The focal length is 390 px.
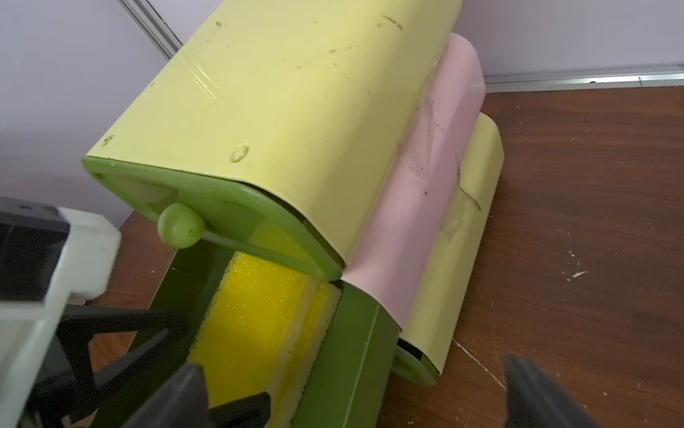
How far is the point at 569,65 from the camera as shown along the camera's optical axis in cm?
38.8

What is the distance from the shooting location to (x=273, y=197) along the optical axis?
0.17 metres

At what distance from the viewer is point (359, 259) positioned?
0.688 feet

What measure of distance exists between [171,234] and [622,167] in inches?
14.63

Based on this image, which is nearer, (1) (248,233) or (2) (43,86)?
(1) (248,233)

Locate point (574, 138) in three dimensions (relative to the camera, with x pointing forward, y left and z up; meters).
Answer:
(0.389, -0.234, 0.072)

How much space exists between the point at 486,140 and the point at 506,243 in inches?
3.49

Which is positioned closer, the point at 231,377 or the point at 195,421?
the point at 195,421

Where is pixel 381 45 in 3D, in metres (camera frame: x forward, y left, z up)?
(0.202, -0.022, 0.085)

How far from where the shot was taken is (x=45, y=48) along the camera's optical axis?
586 millimetres

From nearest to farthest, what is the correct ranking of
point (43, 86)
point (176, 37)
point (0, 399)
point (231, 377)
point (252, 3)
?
point (0, 399) → point (231, 377) → point (252, 3) → point (43, 86) → point (176, 37)

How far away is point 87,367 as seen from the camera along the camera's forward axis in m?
0.22

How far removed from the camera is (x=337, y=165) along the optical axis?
184 mm

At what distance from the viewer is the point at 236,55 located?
247 mm

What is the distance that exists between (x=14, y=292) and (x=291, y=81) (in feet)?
0.47

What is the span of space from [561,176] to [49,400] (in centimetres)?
40.1

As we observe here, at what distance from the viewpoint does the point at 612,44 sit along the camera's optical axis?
354mm

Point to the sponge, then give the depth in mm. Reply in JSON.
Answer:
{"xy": [255, 312], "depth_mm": 269}
